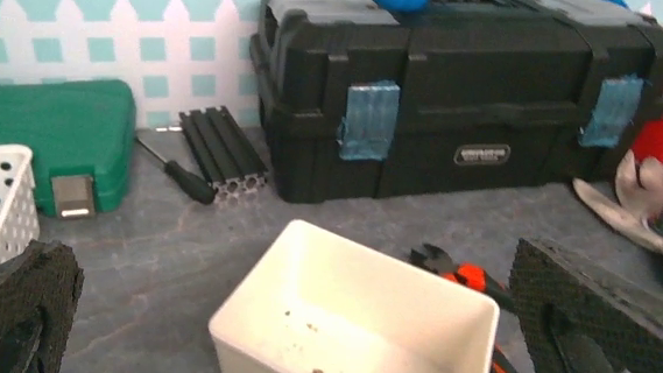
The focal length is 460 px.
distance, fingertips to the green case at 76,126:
43.6 cm
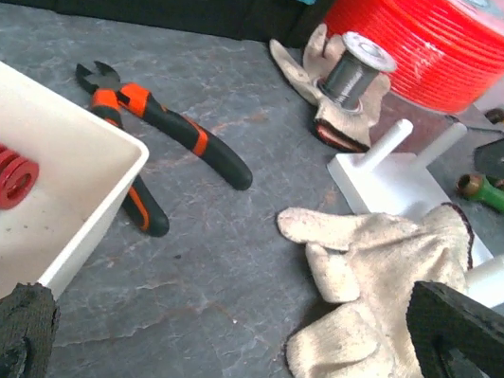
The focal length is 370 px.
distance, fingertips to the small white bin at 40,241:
14.9 cm
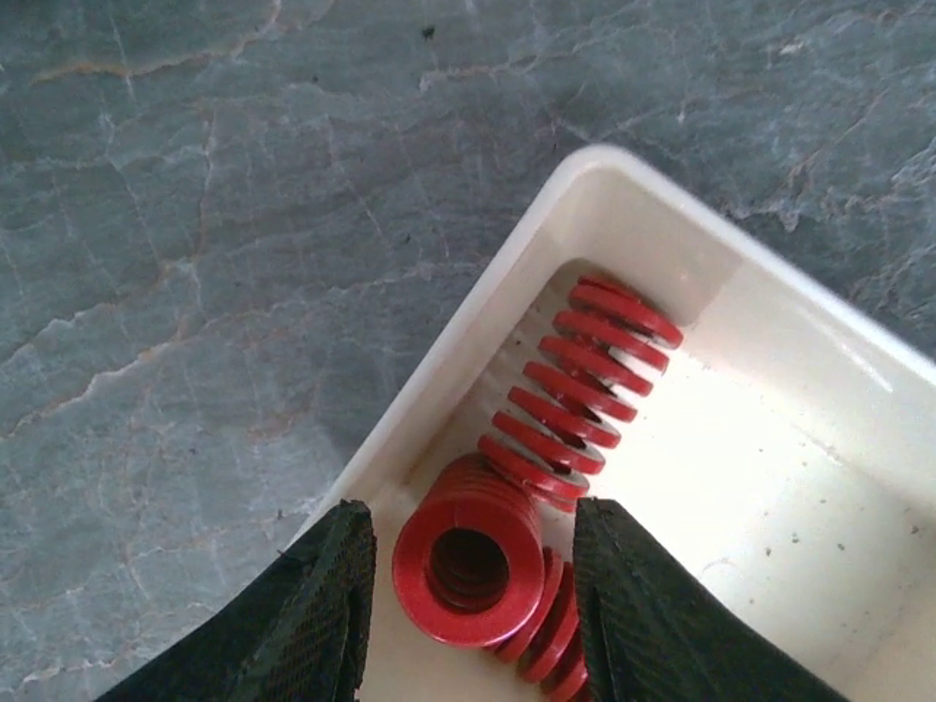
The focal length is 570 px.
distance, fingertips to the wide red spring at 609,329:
6.5 cm
